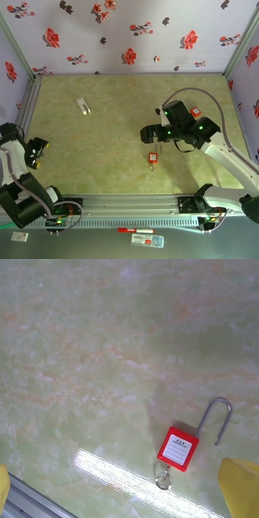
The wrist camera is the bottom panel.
**How far apart sideways are the gripper tips and the red padlock at pixel x=177, y=449, and in what direction?**
Right by 85mm.

**Report the distance the red padlock at pixel x=177, y=449 lies ahead of the fingertips along the gripper's heading.**
About 139mm.

